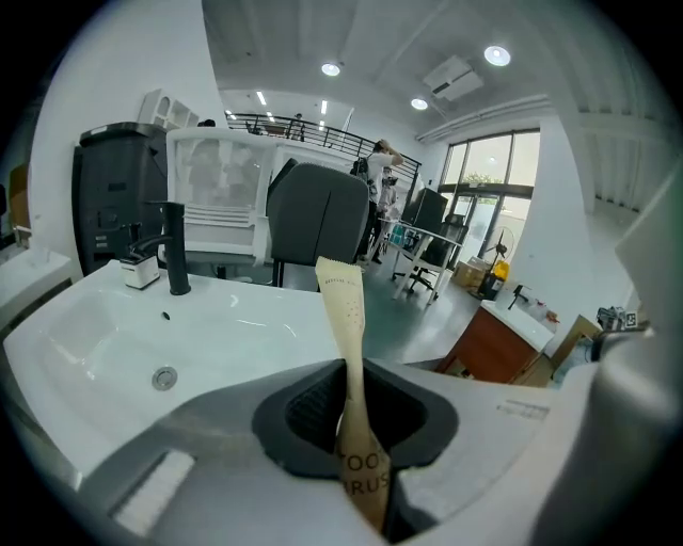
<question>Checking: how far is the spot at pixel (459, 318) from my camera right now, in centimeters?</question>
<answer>Roughly 153.8 cm</answer>
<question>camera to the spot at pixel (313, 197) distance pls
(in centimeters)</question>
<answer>Roughly 53.4 cm</answer>
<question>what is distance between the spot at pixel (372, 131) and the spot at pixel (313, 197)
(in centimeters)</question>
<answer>Roughly 577.2 cm</answer>
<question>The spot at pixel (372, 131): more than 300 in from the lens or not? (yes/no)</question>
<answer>No</answer>
